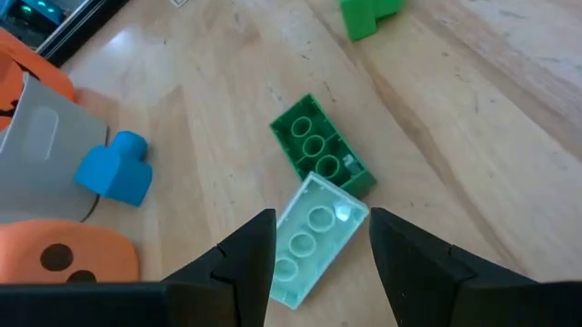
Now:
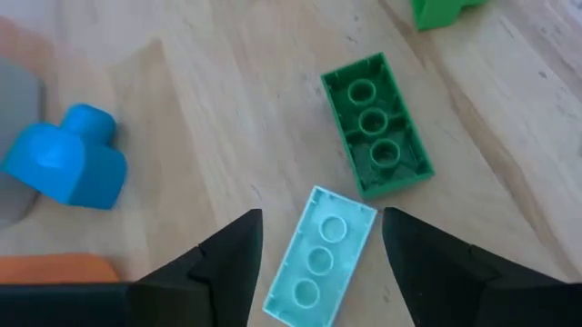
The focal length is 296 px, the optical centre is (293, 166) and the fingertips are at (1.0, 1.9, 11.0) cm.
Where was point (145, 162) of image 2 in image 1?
[164, 171]
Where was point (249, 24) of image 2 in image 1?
[238, 63]
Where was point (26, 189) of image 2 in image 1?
[91, 194]
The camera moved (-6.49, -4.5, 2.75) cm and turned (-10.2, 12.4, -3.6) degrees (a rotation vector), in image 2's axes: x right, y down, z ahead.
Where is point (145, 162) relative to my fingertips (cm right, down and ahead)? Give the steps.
Same point in image 1: (164, 171)
Lens distortion: small
Without the rotation = (164, 171) rotated by (10.2, -12.4, 3.6) degrees = (77, 103)
Parallax in x = 77 - 145 = -68 px
Pixels from centre = 77 - 293 = -216 px
Depth = (focal length * move right - pixels from centre * move ahead) / parallax = (296 * (-6.49) - (-216) * 2.75) / (-68) = (-1921.04 - (-594)) / (-68) = -1327.04 / (-68) = 19.5 cm
Right of the camera = (x - centre x) * depth / focal length = (145 - 293) * 19.5 / 296 = -9.8 cm
Down from the camera = (y - centre y) * depth / focal length = (162 - 166) * 19.5 / 296 = -0.3 cm
Offset = (right, down, depth) - fingertips = (-9.8, -0.3, 19.5) - (1.0, 1.9, 11.0) = (-10.8, -2.2, 8.5) cm
Between the fingers? no
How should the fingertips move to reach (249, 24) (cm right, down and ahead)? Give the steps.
Same point in image 1: (238, 63)
Lens distortion: small
Without the rotation = (238, 63) rotated by (10.2, -12.4, 3.6) degrees = (169, -17)
Parallax in x = 169 - 249 = -80 px
Pixels from centre = 169 - 293 = -124 px
Depth = (focal length * move right - pixels from centre * move ahead) / parallax = (296 * (-6.49) - (-124) * 2.75) / (-80) = (-1921.04 - (-341)) / (-80) = -1580.04 / (-80) = 19.8 cm
Right of the camera = (x - centre x) * depth / focal length = (249 - 293) * 19.8 / 296 = -2.9 cm
Down from the camera = (y - centre y) * depth / focal length = (24 - 166) * 19.8 / 296 = -9.5 cm
Offset = (right, down, depth) - fingertips = (-2.9, -9.5, 19.8) - (1.0, 1.9, 11.0) = (-3.9, -11.4, 8.8) cm
Between the fingers? no
